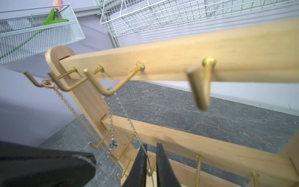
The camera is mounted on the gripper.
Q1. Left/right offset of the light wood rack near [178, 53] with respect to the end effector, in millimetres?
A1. 14 millimetres to the right

